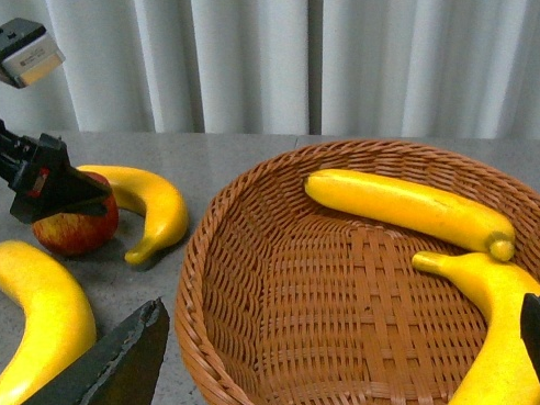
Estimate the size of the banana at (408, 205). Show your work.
Real size ≈ 17.7 cm
Opposite edges: (309, 175), (514, 238)
Size in pixels = sqrt((514 - 309)^2 + (238 - 175)^2) = 214 px
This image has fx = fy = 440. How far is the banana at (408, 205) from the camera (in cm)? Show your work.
Distance from the camera = focal length * real size / size in pixels = 440 * 17.7 / 214 = 36.4 cm
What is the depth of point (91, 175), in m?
0.391
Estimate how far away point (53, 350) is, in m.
0.245
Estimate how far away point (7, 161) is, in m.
0.297
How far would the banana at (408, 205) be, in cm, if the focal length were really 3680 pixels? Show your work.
Distance from the camera = focal length * real size / size in pixels = 3680 * 17.7 / 214 = 304.4 cm
